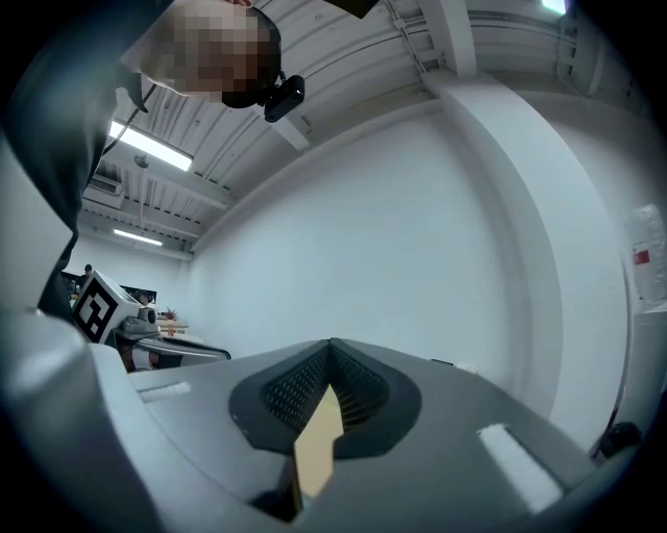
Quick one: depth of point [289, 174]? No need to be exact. 1.6 m
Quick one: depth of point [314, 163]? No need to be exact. 1.5 m
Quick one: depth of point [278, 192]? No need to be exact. 1.7 m
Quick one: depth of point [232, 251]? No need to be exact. 1.9 m
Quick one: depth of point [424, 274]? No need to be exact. 0.8 m
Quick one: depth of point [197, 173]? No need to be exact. 1.6 m
